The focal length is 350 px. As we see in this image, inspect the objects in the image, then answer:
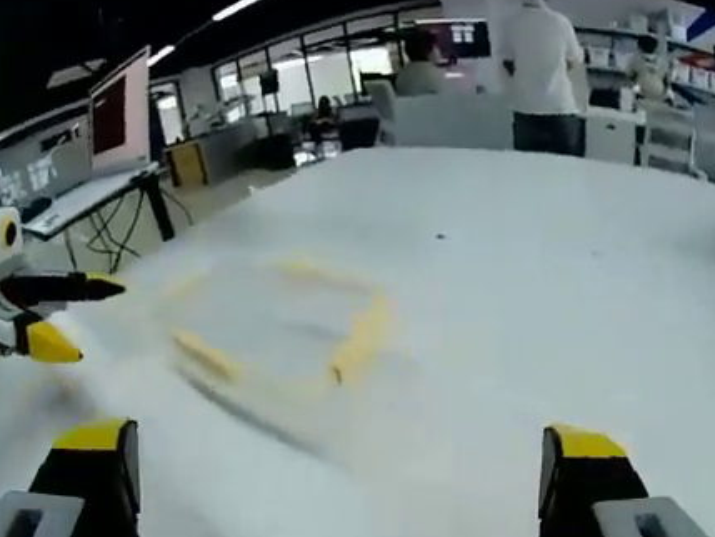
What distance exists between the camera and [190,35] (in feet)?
14.196

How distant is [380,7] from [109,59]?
445.4cm

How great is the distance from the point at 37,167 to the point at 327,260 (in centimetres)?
593.8

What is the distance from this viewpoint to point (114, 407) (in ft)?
0.825

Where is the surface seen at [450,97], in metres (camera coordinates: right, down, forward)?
(0.368, -0.657, 1.222)

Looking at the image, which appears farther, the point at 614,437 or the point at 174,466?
the point at 174,466

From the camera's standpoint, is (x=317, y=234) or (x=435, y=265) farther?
(x=317, y=234)

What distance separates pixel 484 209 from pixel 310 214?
0.974 feet

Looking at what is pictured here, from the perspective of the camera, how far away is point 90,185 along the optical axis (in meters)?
0.609

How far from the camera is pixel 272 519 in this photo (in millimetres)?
167

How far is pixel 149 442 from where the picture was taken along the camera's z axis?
8.62 inches

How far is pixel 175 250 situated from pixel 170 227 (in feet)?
0.913

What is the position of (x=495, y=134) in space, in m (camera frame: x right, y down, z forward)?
(0.520, -0.497, 1.182)

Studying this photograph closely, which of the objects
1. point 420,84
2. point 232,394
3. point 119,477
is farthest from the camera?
point 420,84

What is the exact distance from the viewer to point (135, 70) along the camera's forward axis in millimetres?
529

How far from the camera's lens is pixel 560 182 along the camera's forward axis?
2.043 feet

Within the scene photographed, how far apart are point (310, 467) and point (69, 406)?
0.880 feet

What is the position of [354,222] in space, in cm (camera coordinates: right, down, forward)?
(-0.5, -7.2, 55.6)

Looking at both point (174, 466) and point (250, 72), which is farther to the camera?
point (250, 72)

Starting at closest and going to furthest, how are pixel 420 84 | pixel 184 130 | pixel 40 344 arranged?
pixel 40 344, pixel 420 84, pixel 184 130

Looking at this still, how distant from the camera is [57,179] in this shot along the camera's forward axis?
3.825m

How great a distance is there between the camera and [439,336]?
11.71 inches

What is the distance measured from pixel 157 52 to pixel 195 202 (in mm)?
3054
